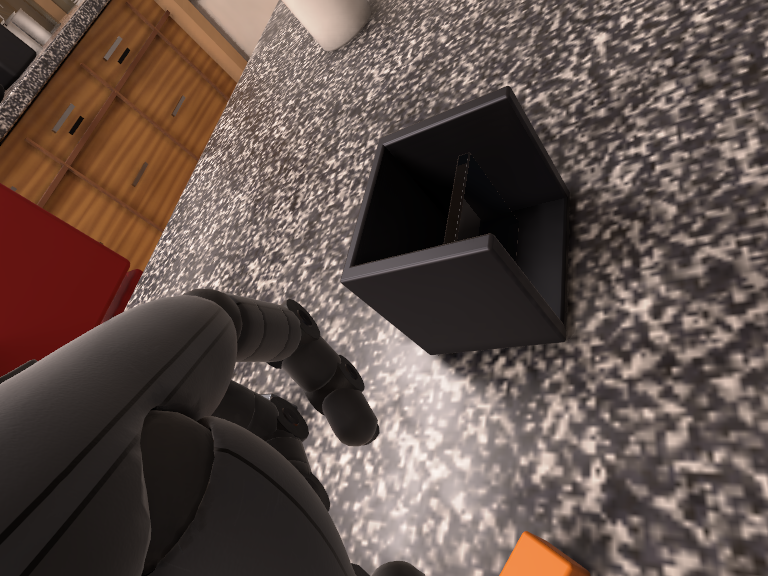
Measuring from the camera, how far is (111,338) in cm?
9.2

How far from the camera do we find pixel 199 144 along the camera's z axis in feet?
9.211

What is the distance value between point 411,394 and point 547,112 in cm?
23.6

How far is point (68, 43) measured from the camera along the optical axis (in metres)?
2.282

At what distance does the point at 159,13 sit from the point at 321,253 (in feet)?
9.443

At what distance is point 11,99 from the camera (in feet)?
6.781

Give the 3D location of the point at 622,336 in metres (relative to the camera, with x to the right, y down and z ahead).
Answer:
(0.125, 0.025, 0.274)

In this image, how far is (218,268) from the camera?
0.588 metres

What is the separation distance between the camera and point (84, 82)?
7.750 ft

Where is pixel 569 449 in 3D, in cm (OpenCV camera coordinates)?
(9.2, 8.0, 26.1)

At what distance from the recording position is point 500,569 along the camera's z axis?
0.251m

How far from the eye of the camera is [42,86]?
85.50 inches

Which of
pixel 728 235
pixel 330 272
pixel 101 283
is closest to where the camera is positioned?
pixel 728 235

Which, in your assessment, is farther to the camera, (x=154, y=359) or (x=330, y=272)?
(x=330, y=272)

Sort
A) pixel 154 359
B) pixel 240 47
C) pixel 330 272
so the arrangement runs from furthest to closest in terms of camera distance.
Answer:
pixel 240 47, pixel 330 272, pixel 154 359

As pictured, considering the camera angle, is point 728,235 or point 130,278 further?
point 130,278

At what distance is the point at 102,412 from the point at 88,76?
2823 mm

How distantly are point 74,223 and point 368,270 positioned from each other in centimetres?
236.9

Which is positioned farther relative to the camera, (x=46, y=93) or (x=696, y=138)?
(x=46, y=93)

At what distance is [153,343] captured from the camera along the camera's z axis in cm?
9.5

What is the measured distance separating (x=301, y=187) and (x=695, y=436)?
443 mm

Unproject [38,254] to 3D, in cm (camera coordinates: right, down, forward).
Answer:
(-84.4, -8.2, 128.3)

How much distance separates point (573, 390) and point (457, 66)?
35.6 cm
